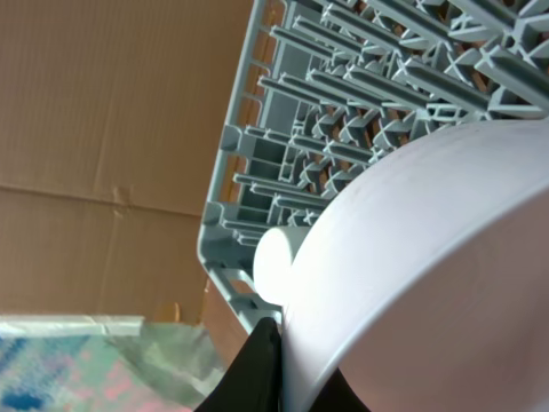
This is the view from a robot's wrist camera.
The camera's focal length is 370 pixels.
From where this photo was taken, how far away is the spot at (32, 61)? Roughly is fine.
0.51 m.

Tell me: the spot at (150, 155) or the spot at (177, 380), which is nearer the camera?
The spot at (150, 155).

Which one is closer to the lens, the spot at (277, 159) or the spot at (104, 116), in this image?
The spot at (277, 159).

